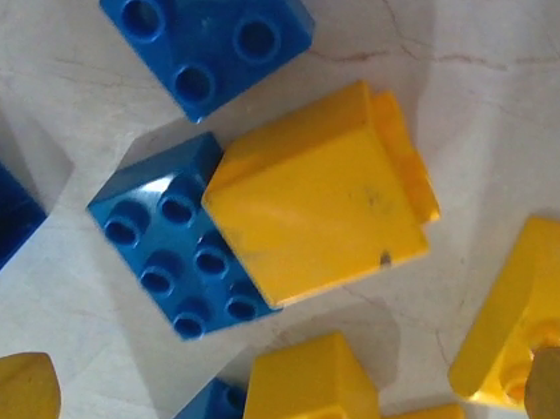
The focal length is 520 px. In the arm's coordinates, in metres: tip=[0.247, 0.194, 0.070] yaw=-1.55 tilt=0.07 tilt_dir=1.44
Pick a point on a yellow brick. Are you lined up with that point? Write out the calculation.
Yellow brick: pixel (311, 403)
Where the gripper would land: (299, 289)
Offset right in the picture: about 0.002 m
Offset up in the picture: about -0.046 m
Picture right, in the arm's axes = (cos(yaw), sin(yaw)) = (cos(-1.55), sin(-1.55)) = (0.021, -1.000)
Picture up, in the arm's axes = (-sin(yaw), cos(yaw)) = (1.000, 0.021)
Move = offset right * picture right + offset up * picture up = 0.002 * (0.021, -1.000) + (-0.046) * (1.000, 0.021) = (-0.046, -0.003) m
Goal = tip + move = (0.247, 0.194) + (-0.046, -0.003) = (0.201, 0.191) m
Length of the move = sqrt((-0.046)^2 + (-0.003)^2) = 0.046 m
Lined up (within 0.02 m)? 0.046 >= 0.02, so no
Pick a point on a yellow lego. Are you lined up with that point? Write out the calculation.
Yellow lego: pixel (321, 200)
Where the gripper would land: (299, 289)
Offset right in the picture: about 0.004 m
Offset up in the picture: about 0.023 m
Picture right, in the arm's axes = (cos(yaw), sin(yaw)) = (cos(-1.55), sin(-1.55)) = (0.021, -1.000)
Picture up, in the arm's axes = (-sin(yaw), cos(yaw)) = (1.000, 0.021)
Move = offset right * picture right + offset up * picture up = 0.004 * (0.021, -1.000) + 0.023 * (1.000, 0.021) = (0.023, -0.004) m
Goal = tip + move = (0.247, 0.194) + (0.023, -0.004) = (0.270, 0.190) m
Length of the move = sqrt(0.023^2 + (-0.004)^2) = 0.023 m
Lined up (within 0.02 m)? 0.023 >= 0.02, so no
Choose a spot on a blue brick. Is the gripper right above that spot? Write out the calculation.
Blue brick: pixel (208, 11)
Where the gripper would land: (299, 289)
Offset right in the picture: about -0.018 m
Offset up in the picture: about 0.058 m
Picture right, in the arm's axes = (cos(yaw), sin(yaw)) = (cos(-1.55), sin(-1.55)) = (0.021, -1.000)
Picture up, in the arm's axes = (-sin(yaw), cos(yaw)) = (1.000, 0.021)
Move = offset right * picture right + offset up * picture up = -0.018 * (0.021, -1.000) + 0.058 * (1.000, 0.021) = (0.058, 0.019) m
Goal = tip + move = (0.247, 0.194) + (0.058, 0.019) = (0.305, 0.213) m
Length of the move = sqrt(0.058^2 + 0.019^2) = 0.061 m
Lined up (within 0.02 m)? 0.061 >= 0.02, so no
